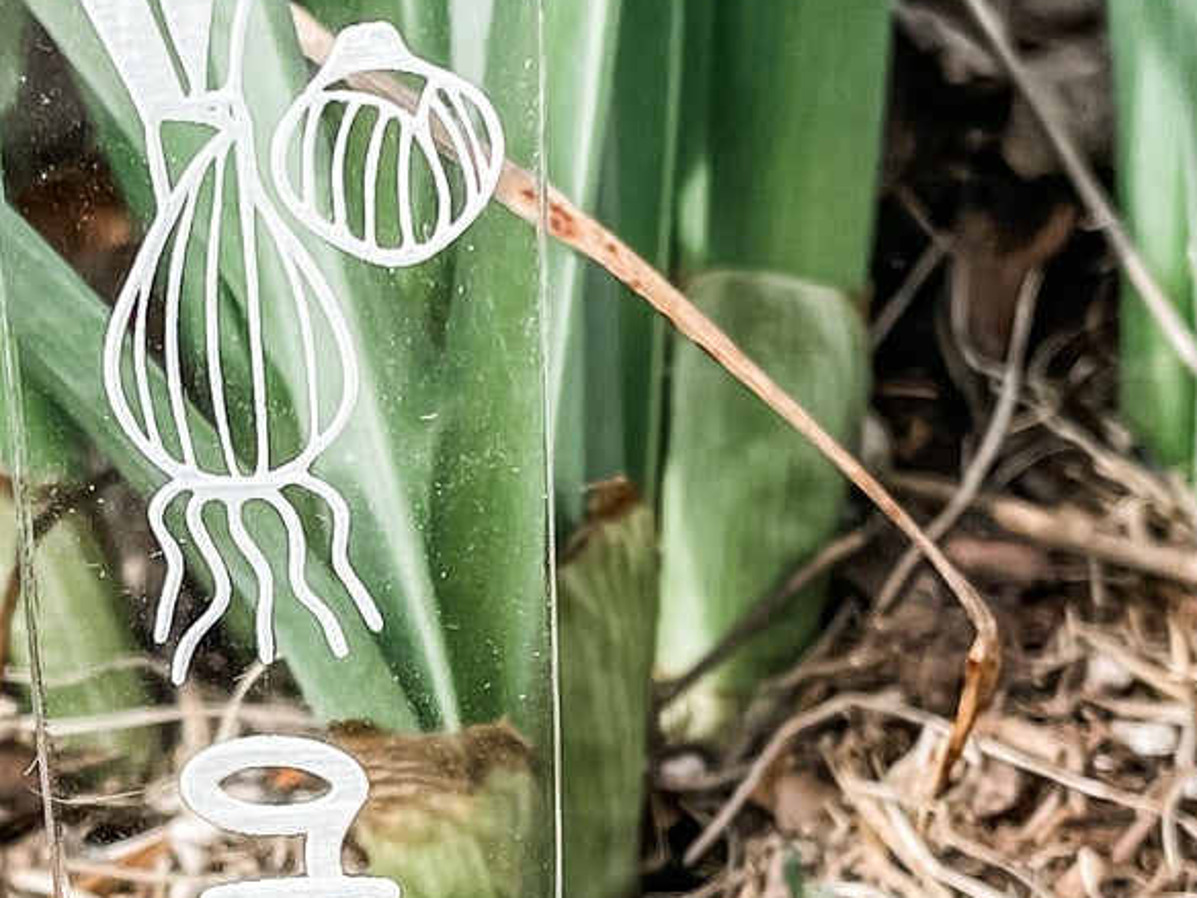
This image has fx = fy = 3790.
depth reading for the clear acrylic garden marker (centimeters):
26.0
